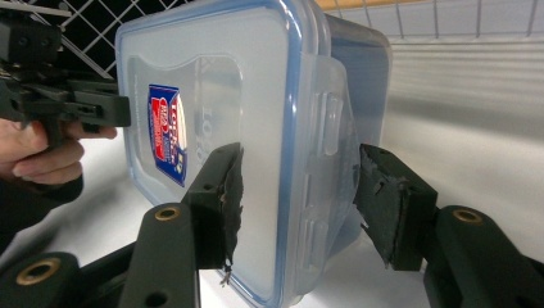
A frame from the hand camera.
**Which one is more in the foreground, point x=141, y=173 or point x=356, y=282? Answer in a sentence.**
Between point x=141, y=173 and point x=356, y=282, the one more in the foreground is point x=356, y=282.

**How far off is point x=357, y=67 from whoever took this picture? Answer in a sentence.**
The depth at point x=357, y=67 is 11.0 cm.

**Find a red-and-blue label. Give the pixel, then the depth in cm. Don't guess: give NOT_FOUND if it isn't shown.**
x=168, y=134, 19.2 cm

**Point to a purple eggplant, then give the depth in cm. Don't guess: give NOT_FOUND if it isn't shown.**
NOT_FOUND

